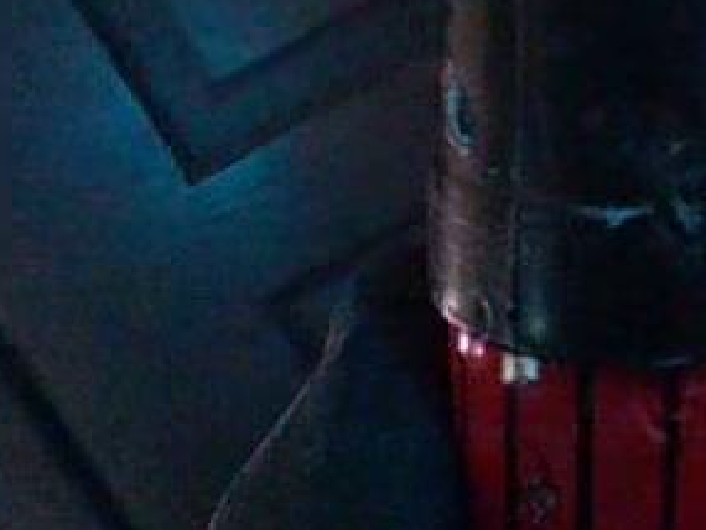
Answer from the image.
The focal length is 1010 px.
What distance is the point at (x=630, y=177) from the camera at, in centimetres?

About 5.6 cm.

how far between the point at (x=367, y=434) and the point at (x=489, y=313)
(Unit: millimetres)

About 11 mm.

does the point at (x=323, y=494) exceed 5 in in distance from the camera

No.

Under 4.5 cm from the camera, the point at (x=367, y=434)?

No.

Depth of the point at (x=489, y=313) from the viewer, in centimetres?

About 6.2 cm.

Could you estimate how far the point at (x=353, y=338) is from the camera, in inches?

About 2.8 in.

